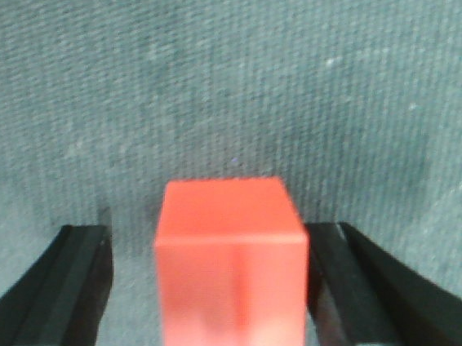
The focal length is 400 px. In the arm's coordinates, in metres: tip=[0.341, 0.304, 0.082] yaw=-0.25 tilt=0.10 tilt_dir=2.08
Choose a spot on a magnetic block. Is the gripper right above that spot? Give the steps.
Magnetic block: pixel (229, 257)
Where the gripper would land: (201, 242)
Error right in the image ≈ 0.007 m
Error up in the image ≈ 0.011 m (measured in the arm's xy plane; from this camera angle, the point appears below the landing spot)
Image right, in the arm's axes = (cos(yaw), sin(yaw)) = (cos(-0.25), sin(-0.25)) = (0.969, -0.247)
Image up, in the arm's axes = (-sin(yaw), cos(yaw)) = (0.247, 0.969)
Move = error right × image right + error up × image up = 0.007 × (0.969, -0.247) + 0.011 × (0.247, 0.969) = (0.009, 0.009) m
Goal = tip + move = (0.341, 0.304) + (0.009, 0.009) = (0.350, 0.313) m
Distance to move = √(0.009² + 0.009²) = 0.013 m
Lined up (within 0.02 m)? 0.013 < 0.02, so yes
